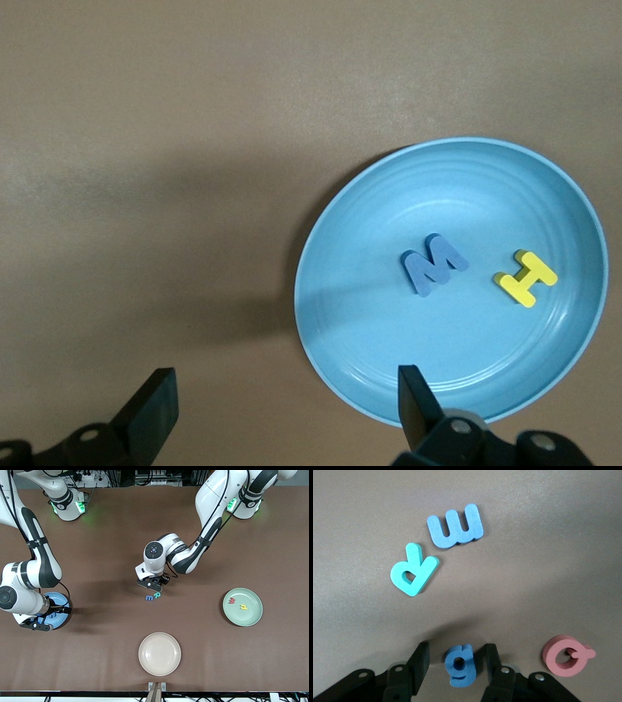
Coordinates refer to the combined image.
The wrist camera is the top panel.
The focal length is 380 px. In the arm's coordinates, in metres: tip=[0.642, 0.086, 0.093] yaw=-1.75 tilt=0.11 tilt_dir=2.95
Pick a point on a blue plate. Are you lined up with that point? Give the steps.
Blue plate: at (360, 321)
Going straight down, the gripper lands at: (294, 305)
Offset right in the image: about 0.044 m
Offset up in the image: about -0.022 m
Image right, in the arm's axes = (cos(yaw), sin(yaw)) = (cos(-1.75), sin(-1.75)) = (-0.178, -0.984)
Image up, in the arm's axes = (-sin(yaw), cos(yaw)) = (0.984, -0.178)
Move = offset right * image right + offset up * image up = 0.044 * (-0.178, -0.984) + (-0.022) * (0.984, -0.178) = (-0.029, -0.039) m
Goal = tip + move = (0.642, 0.086) + (-0.029, -0.039) = (0.613, 0.047) m
Length of the move = sqrt((-0.029)^2 + (-0.039)^2) = 0.049 m
Lined up (within 0.02 m)? 0.049 >= 0.02, so no
